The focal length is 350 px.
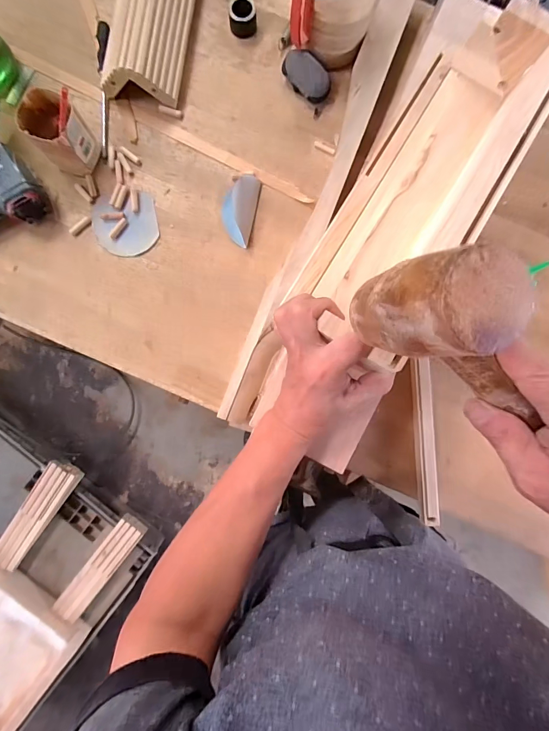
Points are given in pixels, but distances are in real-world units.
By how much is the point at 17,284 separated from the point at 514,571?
1.789m

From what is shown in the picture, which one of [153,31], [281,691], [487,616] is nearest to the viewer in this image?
[281,691]

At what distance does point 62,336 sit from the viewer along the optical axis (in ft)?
1.941

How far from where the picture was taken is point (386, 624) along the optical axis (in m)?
0.277

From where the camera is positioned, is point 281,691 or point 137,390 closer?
point 281,691

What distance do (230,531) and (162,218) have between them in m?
0.517

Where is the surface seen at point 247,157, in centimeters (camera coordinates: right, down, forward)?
(-4.8, -36.4, 61.3)

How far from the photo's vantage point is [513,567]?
133.1cm

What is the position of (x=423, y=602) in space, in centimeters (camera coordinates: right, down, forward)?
(12.2, 19.4, 28.7)

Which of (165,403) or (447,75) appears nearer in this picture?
(447,75)

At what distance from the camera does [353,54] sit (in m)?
0.587

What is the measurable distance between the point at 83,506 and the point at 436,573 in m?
1.193

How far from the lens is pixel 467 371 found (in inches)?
8.80

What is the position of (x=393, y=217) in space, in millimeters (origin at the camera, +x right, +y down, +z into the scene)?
(132, -165, 389)

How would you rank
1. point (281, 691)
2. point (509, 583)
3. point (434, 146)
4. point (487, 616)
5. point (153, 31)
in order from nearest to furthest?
point (281, 691)
point (487, 616)
point (434, 146)
point (153, 31)
point (509, 583)

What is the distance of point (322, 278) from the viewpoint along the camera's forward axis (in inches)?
15.25

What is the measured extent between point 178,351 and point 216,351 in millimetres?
64

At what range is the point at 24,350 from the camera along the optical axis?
1347 millimetres

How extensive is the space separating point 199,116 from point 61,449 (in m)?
1.201

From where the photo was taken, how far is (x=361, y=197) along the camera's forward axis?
39.3 cm

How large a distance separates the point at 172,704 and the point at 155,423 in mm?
1175

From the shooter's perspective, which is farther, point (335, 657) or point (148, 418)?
point (148, 418)

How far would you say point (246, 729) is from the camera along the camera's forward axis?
185 millimetres
